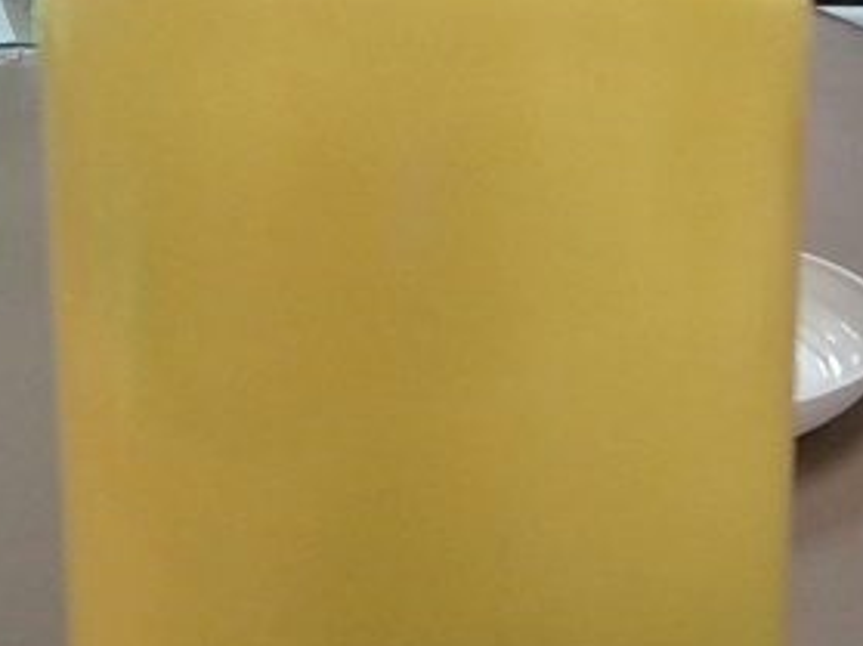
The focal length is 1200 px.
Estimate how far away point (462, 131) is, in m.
0.073
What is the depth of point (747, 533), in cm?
8.8
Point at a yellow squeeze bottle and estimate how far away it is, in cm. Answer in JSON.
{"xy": [437, 301], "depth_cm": 7.5}
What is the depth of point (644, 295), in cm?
7.9
